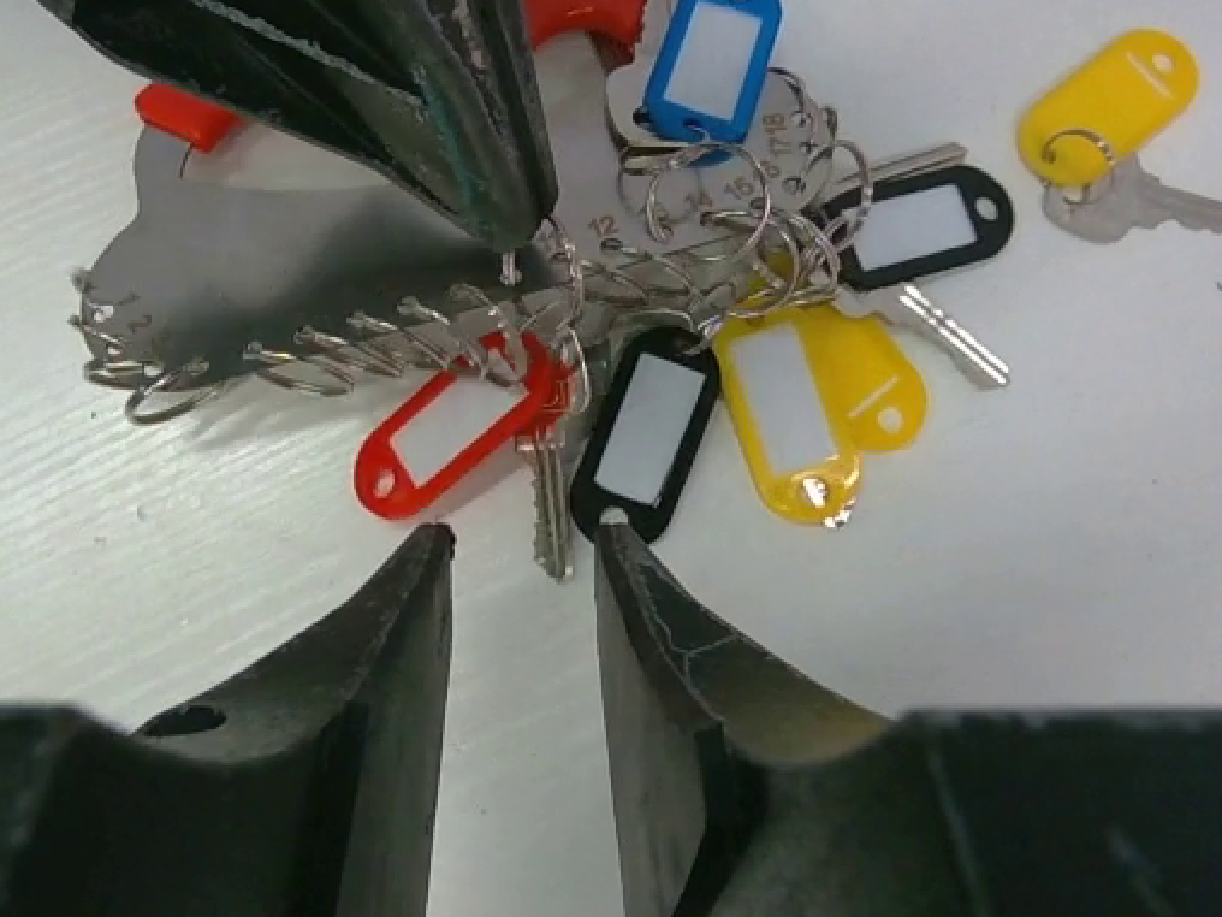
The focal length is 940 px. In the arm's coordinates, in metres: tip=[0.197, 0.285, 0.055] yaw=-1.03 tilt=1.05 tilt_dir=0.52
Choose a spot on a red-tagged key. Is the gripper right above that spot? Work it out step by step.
Red-tagged key: at (455, 444)
Where the gripper would land: (517, 550)
Gap right in the picture ≈ -0.013 m
Gap up in the picture ≈ 0.021 m
Picture right, in the arm's axes = (cos(yaw), sin(yaw)) = (cos(-1.03), sin(-1.03)) = (0.515, -0.857)
Picture up, in the arm's axes = (-sin(yaw), cos(yaw)) = (0.857, 0.515)
Move = gap right × picture right + gap up × picture up = -0.013 × (0.515, -0.857) + 0.021 × (0.857, 0.515) = (0.011, 0.022) m
Target = tip + move = (0.197, 0.285) + (0.011, 0.022) = (0.208, 0.307) m
Length of the move = √(0.011² + 0.022²) = 0.025 m
Lined up (within 0.02 m)? 0.025 ≥ 0.02, so no
